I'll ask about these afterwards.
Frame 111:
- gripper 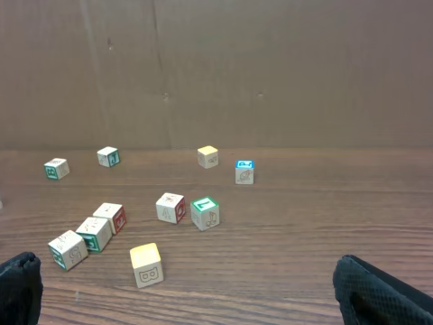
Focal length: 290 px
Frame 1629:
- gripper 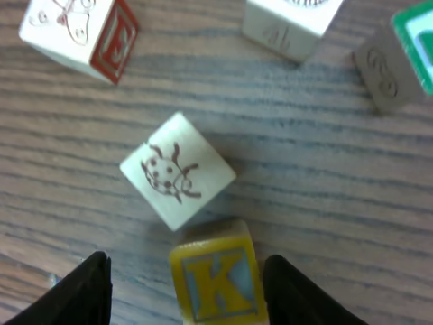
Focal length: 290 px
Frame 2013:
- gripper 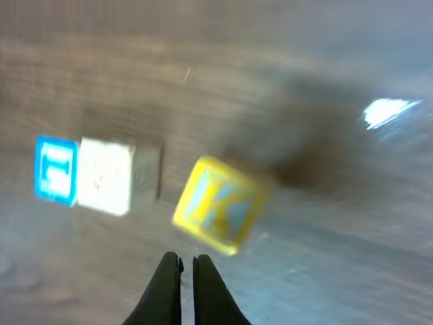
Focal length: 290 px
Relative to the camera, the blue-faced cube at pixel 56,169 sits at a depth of 14.1 cm.
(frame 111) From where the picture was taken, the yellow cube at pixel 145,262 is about 30.2 cm away.
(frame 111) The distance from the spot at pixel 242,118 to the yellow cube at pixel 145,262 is 38.0 cm.
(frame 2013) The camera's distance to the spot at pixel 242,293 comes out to 14.7 cm.
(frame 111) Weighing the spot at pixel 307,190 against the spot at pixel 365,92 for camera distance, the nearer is the spot at pixel 307,190.
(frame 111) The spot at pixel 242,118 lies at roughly 60.3 cm from the camera.
